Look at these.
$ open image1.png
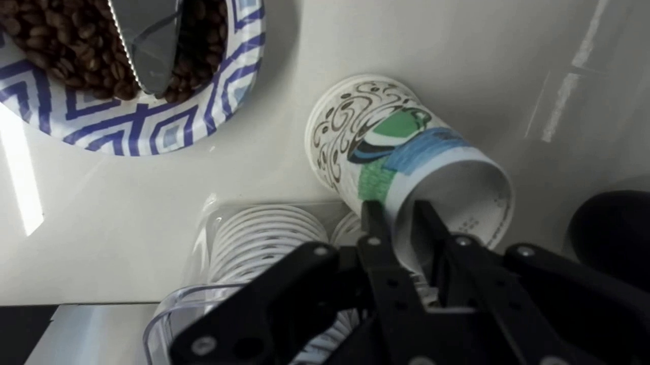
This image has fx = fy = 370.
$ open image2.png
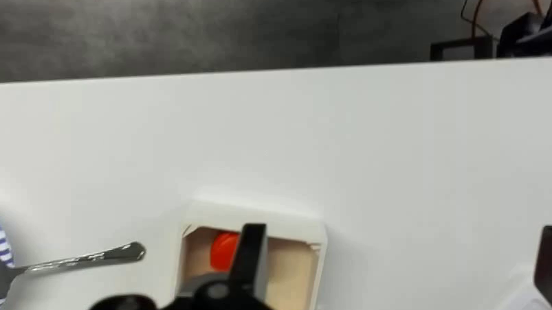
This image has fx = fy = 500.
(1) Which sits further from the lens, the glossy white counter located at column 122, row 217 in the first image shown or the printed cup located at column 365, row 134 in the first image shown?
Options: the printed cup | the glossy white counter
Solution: the glossy white counter
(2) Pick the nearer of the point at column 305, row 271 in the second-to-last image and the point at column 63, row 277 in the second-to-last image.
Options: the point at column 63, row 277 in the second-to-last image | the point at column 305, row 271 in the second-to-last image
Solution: the point at column 305, row 271 in the second-to-last image
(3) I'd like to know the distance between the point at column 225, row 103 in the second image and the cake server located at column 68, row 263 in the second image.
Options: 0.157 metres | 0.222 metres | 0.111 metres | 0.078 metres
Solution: 0.222 metres
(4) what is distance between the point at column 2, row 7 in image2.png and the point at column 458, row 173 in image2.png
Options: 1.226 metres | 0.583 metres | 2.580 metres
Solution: 1.226 metres
